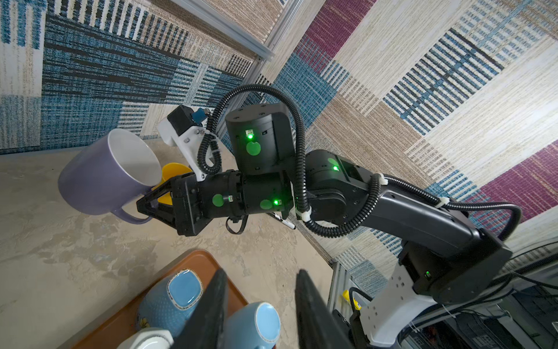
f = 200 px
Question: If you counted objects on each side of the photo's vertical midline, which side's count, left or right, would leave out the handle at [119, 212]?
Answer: right

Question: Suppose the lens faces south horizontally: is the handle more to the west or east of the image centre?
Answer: east

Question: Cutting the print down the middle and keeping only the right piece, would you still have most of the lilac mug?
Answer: no

